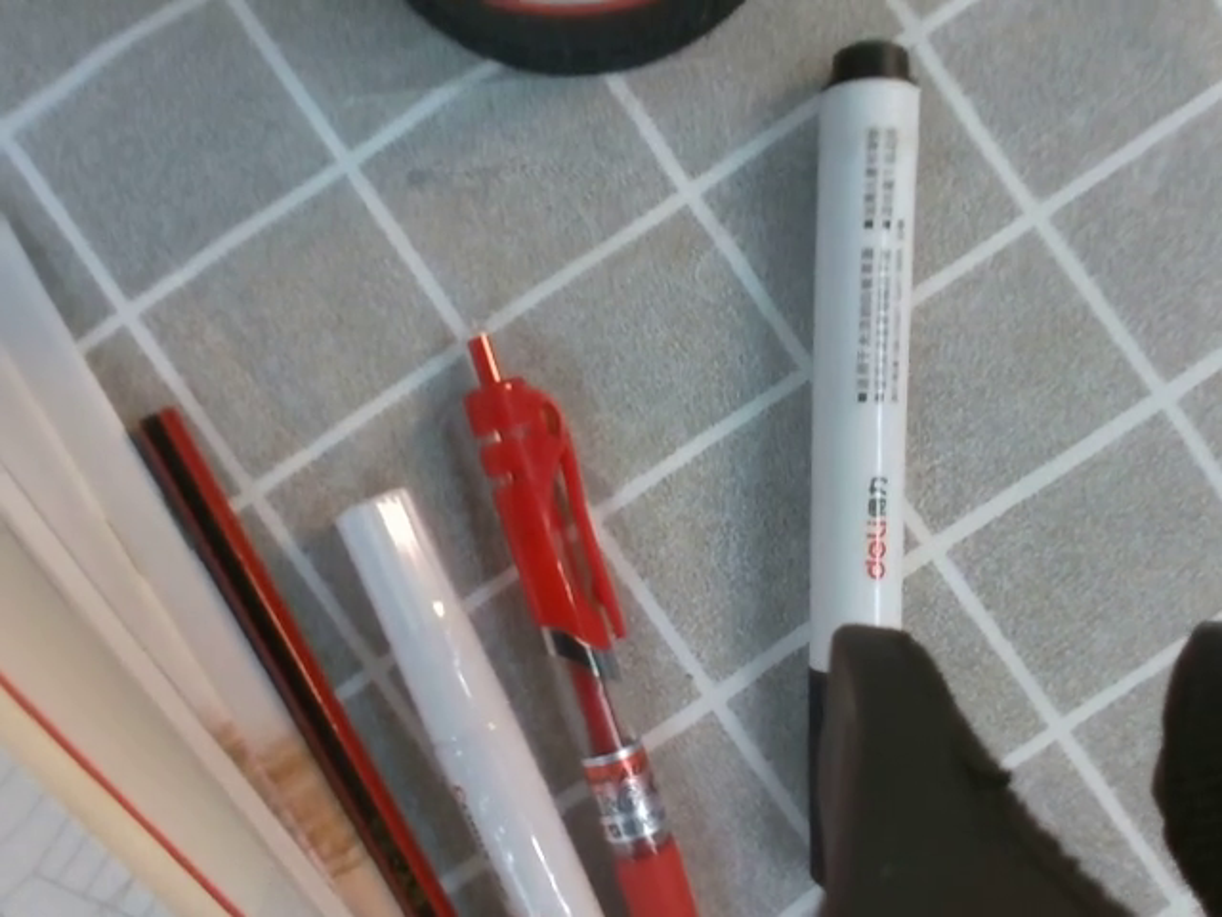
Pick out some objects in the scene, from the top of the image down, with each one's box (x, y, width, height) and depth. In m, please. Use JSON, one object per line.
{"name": "white glue stick tube", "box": [810, 40, 110, 843], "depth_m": 0.193}
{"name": "white paper stack", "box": [0, 216, 401, 701], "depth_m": 0.192}
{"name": "red pen", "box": [466, 334, 231, 583], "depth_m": 0.198}
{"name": "red and black pencil", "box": [134, 409, 320, 508], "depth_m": 0.204}
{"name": "white glue stick tube", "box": [338, 491, 265, 426], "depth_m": 0.196}

